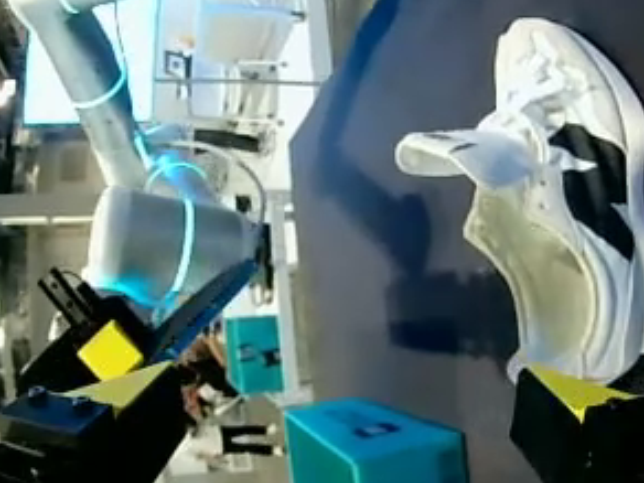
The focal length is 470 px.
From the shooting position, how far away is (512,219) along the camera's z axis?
0.293 metres

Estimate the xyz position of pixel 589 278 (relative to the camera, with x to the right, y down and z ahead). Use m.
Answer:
(0.155, 0.025, 0.239)

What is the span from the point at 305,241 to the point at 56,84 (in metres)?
1.558

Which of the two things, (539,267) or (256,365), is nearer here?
(539,267)

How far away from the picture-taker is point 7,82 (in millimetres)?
5868

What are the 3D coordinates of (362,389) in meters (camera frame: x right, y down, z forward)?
(0.070, 0.265, 0.804)

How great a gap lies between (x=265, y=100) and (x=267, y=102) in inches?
1.34

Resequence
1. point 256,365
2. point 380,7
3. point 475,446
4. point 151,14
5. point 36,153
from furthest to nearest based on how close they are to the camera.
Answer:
1. point 36,153
2. point 151,14
3. point 256,365
4. point 380,7
5. point 475,446

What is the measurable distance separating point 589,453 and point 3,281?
877.2 centimetres

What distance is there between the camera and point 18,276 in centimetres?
684.0

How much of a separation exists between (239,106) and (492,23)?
3.895 metres

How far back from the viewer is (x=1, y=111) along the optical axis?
5978 mm

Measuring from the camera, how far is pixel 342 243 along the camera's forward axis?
2.843 feet

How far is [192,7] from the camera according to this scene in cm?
329.0

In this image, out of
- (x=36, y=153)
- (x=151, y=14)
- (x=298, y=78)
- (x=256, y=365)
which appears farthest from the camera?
(x=36, y=153)

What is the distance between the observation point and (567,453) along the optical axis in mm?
76

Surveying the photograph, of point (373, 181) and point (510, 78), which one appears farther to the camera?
point (373, 181)

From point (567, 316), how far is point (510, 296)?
0.524 feet

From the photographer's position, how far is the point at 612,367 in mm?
240

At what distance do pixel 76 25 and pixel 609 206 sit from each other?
0.616 metres

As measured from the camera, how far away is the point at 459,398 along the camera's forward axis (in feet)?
1.699

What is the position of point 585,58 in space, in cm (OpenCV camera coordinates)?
(18.7, -12.7, 27.4)

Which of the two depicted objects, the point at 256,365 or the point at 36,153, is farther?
the point at 36,153
